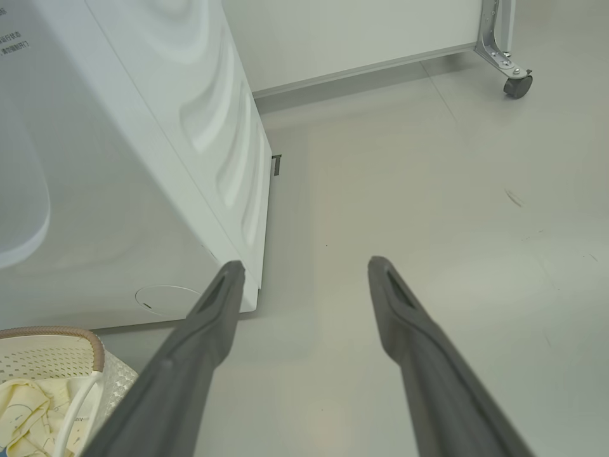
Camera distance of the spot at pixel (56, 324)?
Somewhere near 0.503 meters.
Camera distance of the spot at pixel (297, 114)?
Somewhere near 0.837 meters.
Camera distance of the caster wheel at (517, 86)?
Somewhere near 0.634 meters.
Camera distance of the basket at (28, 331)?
Somewhere near 0.404 meters.
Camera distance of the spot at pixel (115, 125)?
Somewhere near 0.232 meters.
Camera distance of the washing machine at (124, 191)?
Somewhere near 0.280 meters.
